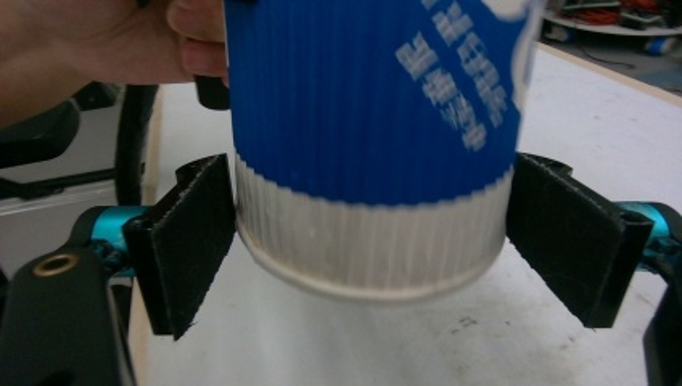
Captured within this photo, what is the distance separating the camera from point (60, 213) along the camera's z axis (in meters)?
1.18

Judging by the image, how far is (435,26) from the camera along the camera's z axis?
0.07 m

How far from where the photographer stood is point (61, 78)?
0.19 m

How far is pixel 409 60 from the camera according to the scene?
0.232 ft

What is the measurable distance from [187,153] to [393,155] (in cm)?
28.4

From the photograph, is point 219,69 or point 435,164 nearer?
point 435,164

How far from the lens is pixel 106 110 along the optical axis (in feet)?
5.72

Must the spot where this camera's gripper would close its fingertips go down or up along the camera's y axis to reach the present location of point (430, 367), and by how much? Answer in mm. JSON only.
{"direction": "down", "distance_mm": 78}

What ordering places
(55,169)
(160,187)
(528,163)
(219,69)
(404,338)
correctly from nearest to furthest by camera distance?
(528,163) → (219,69) → (404,338) → (160,187) → (55,169)

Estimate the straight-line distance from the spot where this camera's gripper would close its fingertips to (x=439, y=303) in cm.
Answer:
11.0

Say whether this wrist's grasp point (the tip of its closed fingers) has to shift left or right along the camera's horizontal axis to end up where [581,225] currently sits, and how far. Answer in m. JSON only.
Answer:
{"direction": "right", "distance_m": 0.042}

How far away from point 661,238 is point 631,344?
0.14 m

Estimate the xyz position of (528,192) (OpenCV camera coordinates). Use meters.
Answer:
(0.050, 0.000, 0.092)

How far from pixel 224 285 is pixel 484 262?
16.1 cm

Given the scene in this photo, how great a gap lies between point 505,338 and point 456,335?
0.03 meters

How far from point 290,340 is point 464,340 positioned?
89mm

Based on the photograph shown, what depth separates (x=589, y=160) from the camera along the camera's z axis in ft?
0.96

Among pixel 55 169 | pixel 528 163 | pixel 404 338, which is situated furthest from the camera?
pixel 55 169

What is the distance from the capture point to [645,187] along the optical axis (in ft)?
0.87

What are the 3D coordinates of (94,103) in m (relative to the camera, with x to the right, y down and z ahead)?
(-1.228, -0.443, 1.729)

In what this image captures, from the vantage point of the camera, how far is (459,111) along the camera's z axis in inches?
3.03

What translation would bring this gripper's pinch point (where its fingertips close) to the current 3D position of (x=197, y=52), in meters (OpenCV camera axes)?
(-0.069, -0.065, 0.033)

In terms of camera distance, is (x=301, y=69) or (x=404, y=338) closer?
(x=301, y=69)

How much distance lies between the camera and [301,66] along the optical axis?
7.4 cm

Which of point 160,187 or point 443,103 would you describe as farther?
point 160,187

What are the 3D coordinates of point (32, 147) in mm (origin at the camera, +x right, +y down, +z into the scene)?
(-245, -36, 277)

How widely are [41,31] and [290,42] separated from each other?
0.552 ft
